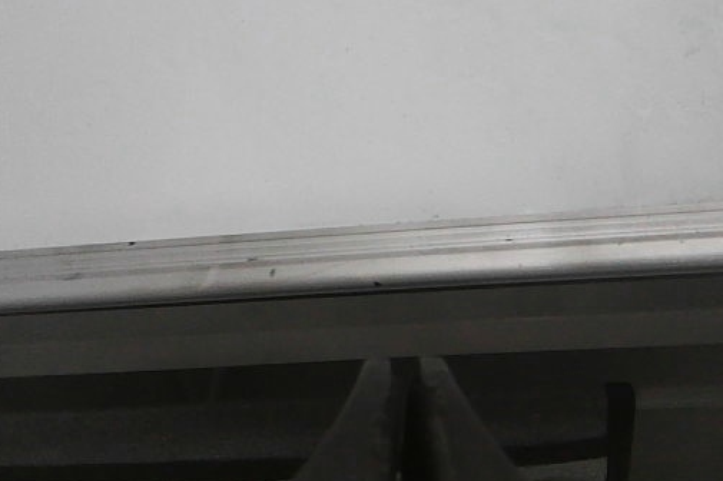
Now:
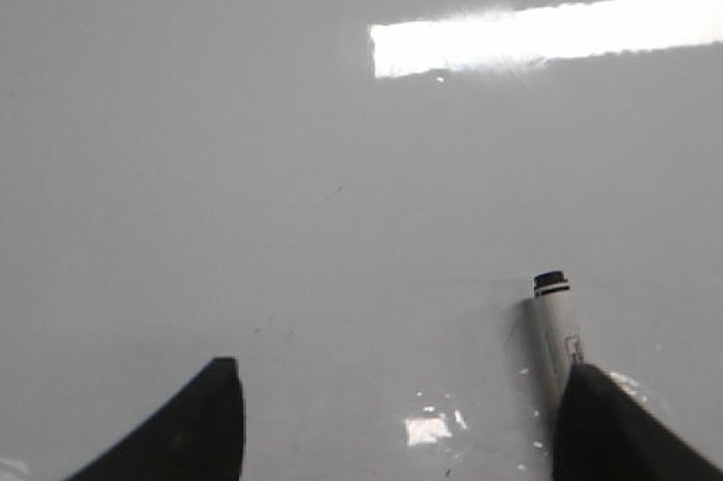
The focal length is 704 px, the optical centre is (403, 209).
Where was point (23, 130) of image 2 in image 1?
out of view
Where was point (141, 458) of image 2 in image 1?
on the gripper
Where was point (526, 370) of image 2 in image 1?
out of view
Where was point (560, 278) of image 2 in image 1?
out of view
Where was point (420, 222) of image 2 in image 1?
out of view
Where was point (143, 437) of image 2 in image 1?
on the gripper
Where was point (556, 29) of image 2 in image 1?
out of view
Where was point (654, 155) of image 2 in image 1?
out of view
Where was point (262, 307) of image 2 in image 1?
out of view
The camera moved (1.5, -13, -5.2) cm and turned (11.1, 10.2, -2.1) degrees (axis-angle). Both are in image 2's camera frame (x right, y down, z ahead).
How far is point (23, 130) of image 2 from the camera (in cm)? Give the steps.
In image 1: out of view, so can't triangulate
Depth by eye ≈ 32.4 cm
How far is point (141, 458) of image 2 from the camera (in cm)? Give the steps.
In image 1: it moves with the camera, so can't triangulate
Depth by eye ≈ 8.0 cm
